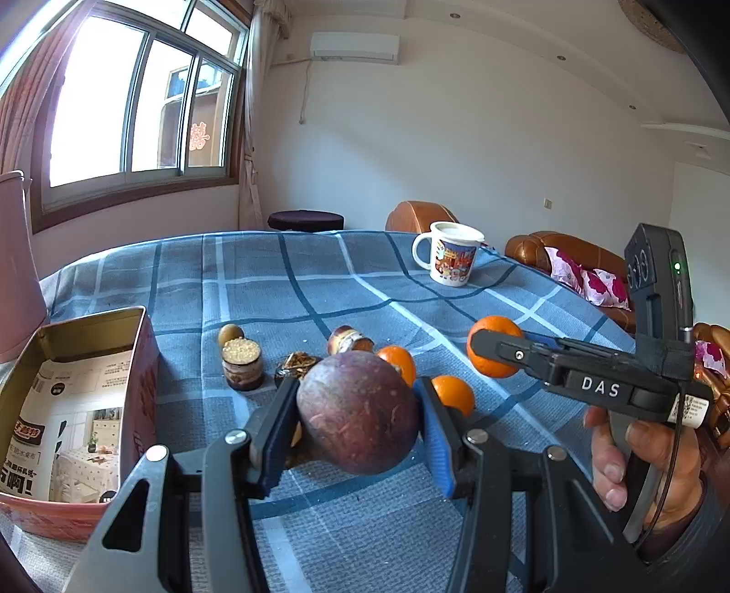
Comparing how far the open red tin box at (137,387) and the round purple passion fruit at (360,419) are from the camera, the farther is the open red tin box.
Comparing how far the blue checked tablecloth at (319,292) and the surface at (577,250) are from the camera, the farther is the surface at (577,250).
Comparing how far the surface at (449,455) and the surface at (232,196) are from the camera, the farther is the surface at (232,196).
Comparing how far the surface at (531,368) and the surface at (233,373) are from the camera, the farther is the surface at (233,373).
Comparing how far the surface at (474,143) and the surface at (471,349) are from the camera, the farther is the surface at (474,143).
